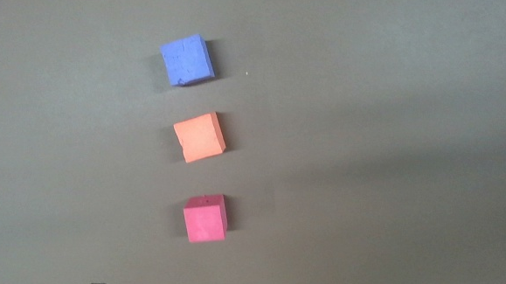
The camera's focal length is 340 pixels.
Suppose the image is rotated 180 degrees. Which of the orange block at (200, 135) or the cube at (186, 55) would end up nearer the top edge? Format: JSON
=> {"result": "the orange block"}
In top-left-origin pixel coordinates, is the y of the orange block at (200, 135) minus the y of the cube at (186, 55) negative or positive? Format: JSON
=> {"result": "positive"}
